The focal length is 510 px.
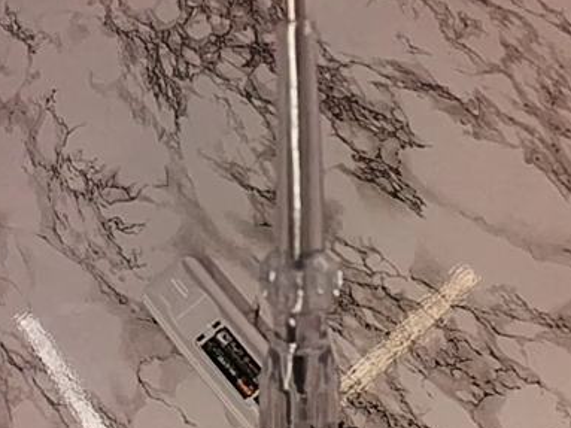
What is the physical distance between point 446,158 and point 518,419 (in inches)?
7.85

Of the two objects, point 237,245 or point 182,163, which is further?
point 182,163

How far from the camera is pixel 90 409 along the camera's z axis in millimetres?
332

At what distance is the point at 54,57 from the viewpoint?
0.448 m

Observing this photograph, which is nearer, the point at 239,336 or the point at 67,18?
the point at 239,336

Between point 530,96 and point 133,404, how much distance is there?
15.52 inches

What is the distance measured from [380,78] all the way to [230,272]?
0.651 feet

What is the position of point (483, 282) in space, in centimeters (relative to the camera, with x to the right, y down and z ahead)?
(14.0, 4.9, 34.4)

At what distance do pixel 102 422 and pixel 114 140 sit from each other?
0.732 feet

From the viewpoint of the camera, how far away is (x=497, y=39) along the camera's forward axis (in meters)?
0.416

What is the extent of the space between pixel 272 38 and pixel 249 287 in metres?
0.218

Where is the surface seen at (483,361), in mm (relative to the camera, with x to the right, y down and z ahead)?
(135, 102, 325)

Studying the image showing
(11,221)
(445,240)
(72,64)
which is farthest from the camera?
(72,64)

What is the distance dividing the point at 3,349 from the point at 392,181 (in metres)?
0.327

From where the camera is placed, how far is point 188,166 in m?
0.394

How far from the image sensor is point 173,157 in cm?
39.7

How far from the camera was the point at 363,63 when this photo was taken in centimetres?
41.5

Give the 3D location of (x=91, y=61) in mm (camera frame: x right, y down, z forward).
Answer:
(-180, -140, 440)

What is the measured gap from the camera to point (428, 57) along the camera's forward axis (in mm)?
413

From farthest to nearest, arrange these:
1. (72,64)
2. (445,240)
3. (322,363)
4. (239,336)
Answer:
(72,64), (445,240), (239,336), (322,363)

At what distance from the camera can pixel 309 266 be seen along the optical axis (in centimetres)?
8.3

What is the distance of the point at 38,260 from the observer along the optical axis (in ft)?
1.230

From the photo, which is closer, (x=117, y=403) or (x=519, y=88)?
(x=117, y=403)
